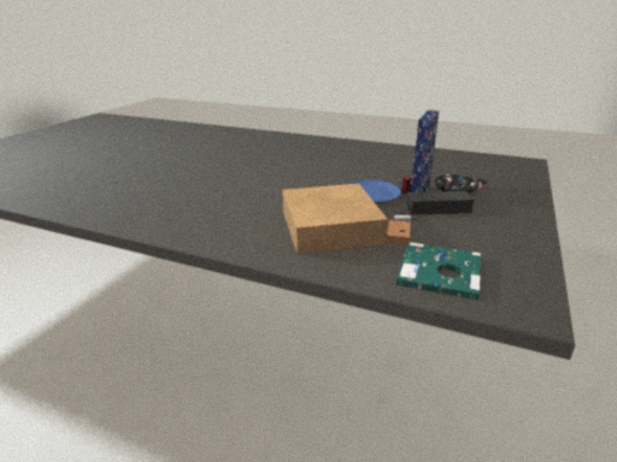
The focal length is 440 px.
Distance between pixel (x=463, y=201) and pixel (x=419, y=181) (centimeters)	11 cm
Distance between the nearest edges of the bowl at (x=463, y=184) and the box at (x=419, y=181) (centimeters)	1 cm
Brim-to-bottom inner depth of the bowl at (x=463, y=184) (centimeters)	2 cm
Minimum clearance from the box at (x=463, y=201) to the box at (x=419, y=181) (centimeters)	1 cm
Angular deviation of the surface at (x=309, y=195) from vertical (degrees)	90°
